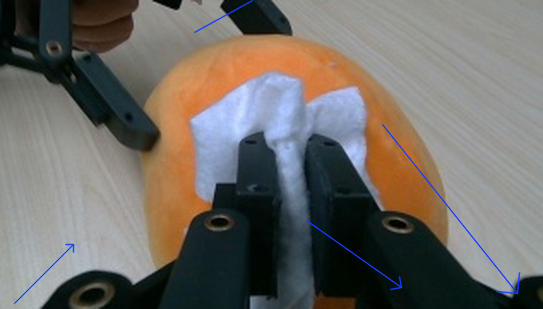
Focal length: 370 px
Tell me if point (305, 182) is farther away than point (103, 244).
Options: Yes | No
No
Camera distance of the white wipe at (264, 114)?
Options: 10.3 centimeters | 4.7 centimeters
10.3 centimeters
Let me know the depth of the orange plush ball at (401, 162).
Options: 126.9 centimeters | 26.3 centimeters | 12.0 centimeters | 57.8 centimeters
12.0 centimeters
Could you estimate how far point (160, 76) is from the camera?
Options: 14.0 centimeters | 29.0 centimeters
29.0 centimeters
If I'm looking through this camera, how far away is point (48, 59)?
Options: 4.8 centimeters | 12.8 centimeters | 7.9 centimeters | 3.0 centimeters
12.8 centimeters
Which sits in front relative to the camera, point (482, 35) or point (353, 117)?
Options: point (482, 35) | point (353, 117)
point (353, 117)
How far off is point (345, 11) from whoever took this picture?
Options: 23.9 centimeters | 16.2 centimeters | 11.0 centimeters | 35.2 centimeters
35.2 centimeters
